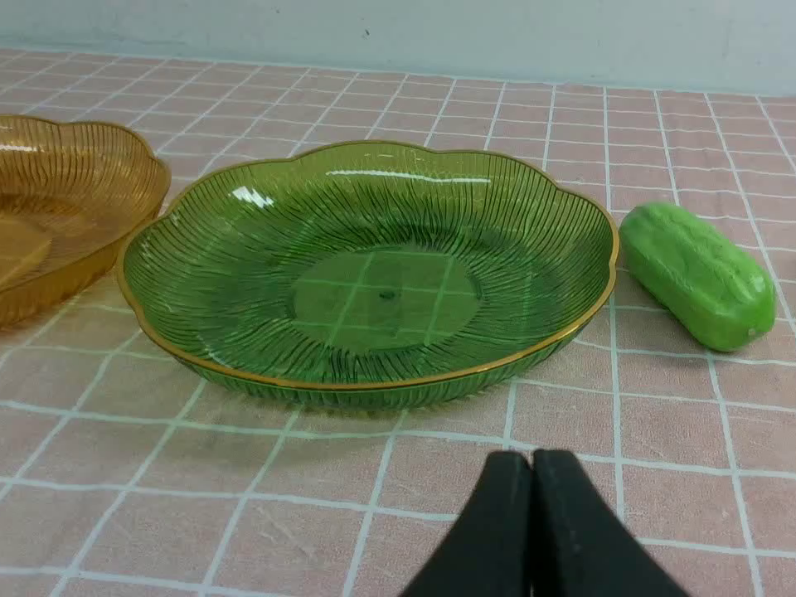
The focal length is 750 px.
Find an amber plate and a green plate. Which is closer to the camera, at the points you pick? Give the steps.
Amber plate: pixel (64, 183), depth ≈ 47.6 cm
Green plate: pixel (359, 276), depth ≈ 43.2 cm
Compare the depths: 43.2 < 47.6
Closer to the camera: green plate
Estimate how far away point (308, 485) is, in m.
0.31
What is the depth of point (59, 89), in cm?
65.2
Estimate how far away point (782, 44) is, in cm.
69.6
